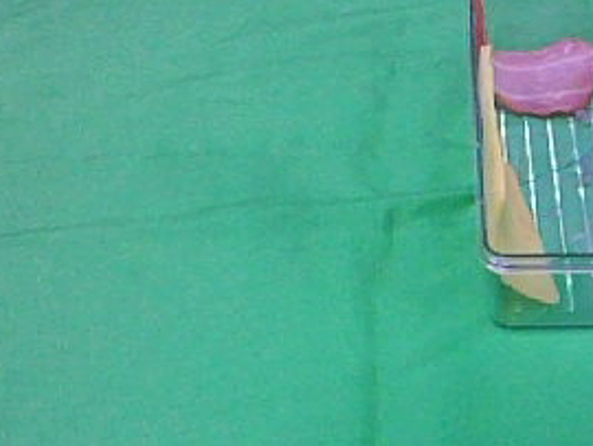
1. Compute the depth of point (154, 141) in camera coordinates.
Around 53.2cm.
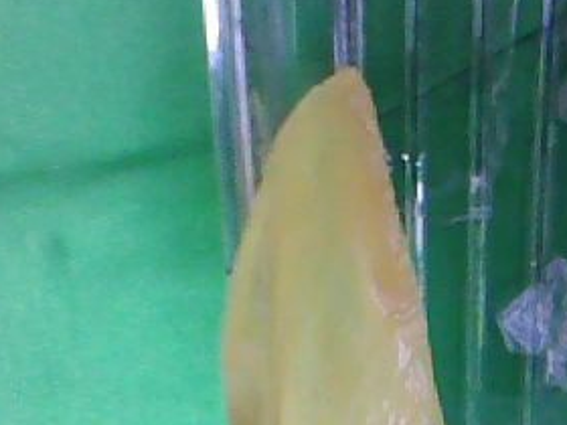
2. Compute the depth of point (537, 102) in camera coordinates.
Around 17.1cm.
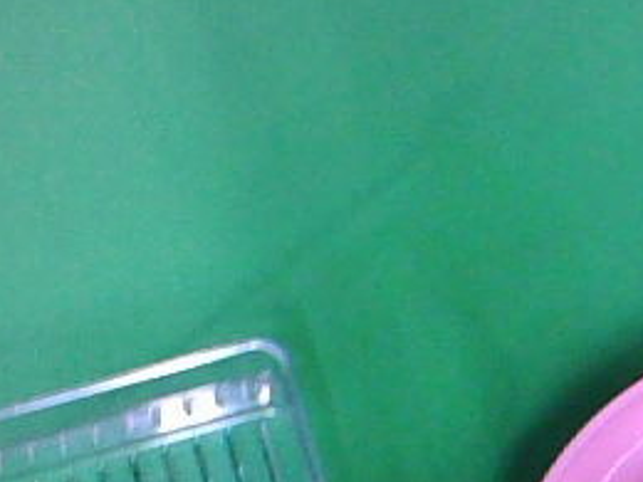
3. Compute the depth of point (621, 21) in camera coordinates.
Around 44.1cm.
